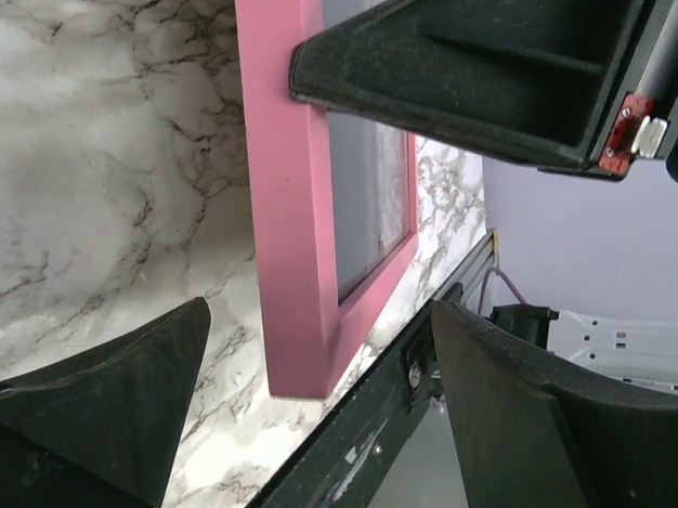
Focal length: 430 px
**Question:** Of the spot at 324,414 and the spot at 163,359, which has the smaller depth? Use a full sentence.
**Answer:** From the camera's viewpoint, the closer of the spot at 324,414 and the spot at 163,359 is the spot at 163,359.

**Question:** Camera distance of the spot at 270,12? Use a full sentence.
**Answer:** Measured from the camera, the spot at 270,12 is 11.9 cm away.

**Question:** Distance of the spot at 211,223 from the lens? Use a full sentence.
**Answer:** The camera is separated from the spot at 211,223 by 24.6 cm.

